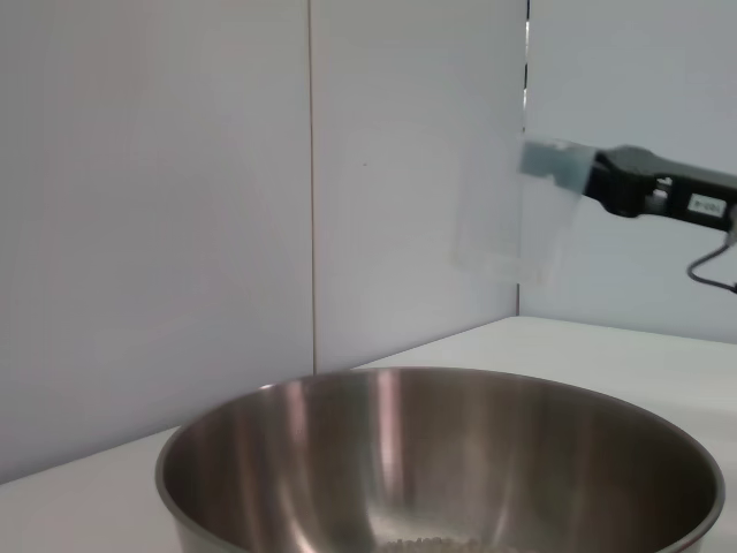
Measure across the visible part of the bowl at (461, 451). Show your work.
True size ≈ 20.2 cm
Edges: (157, 460), (713, 460)
Size in pixels = 713 − 157 = 556 px
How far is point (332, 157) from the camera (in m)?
0.666
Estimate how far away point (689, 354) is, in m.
0.755
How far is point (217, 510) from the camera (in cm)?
29.2
